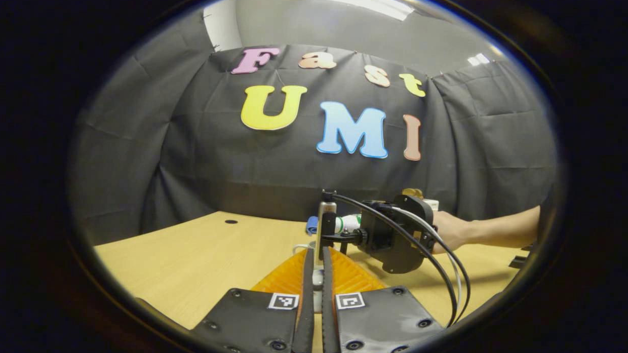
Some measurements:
From the lens, point <404, 132> is about 82.8 cm away.
In the real scene, point <357, 130> and point <324, 83> are separated by 38.6 cm, point to point.
The depth at point <376, 184> is 78.5 cm.
Looking through the camera, point <290, 124> is about 76.8 cm away.
From where the picture was taken, point <307, 161> is about 76.3 cm away.
The distance from the camera to point <324, 83> is 81.1 cm.
Point <357, 130> sits 79.4 cm from the camera.
The distance between the lens and point <287, 91> is 78.3 cm.
